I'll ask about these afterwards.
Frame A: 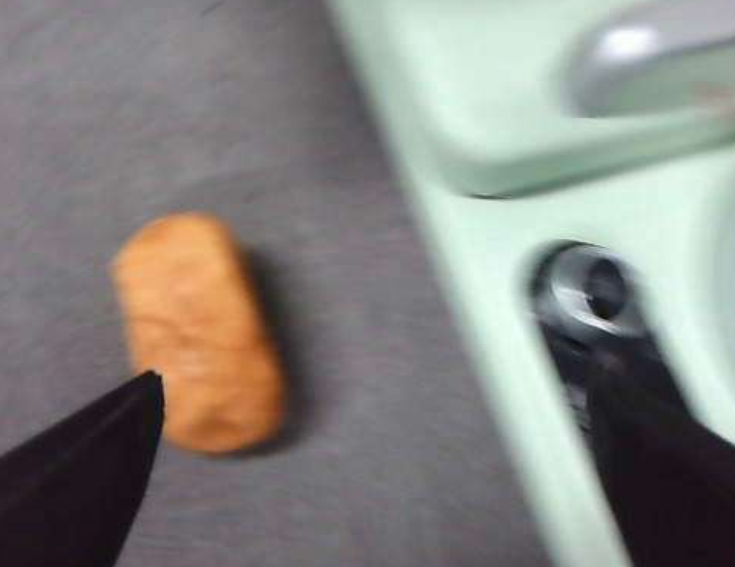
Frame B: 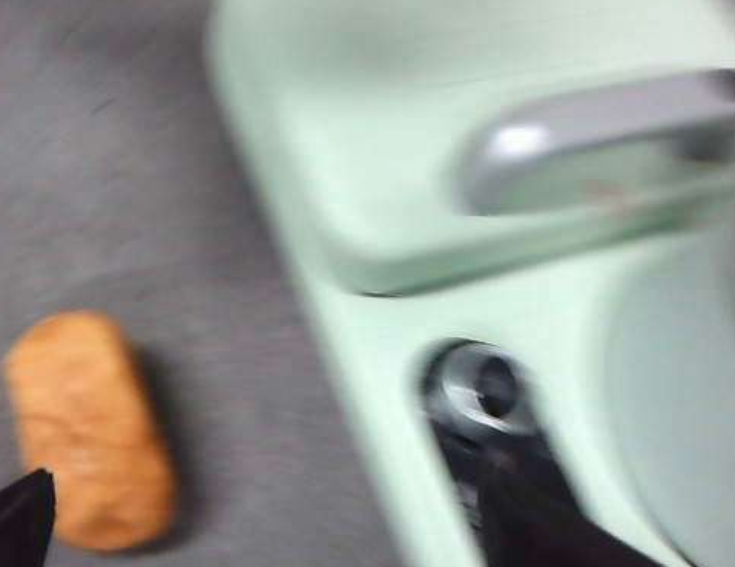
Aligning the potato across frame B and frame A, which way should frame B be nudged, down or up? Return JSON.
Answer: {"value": "up"}
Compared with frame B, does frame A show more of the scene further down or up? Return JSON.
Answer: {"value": "down"}
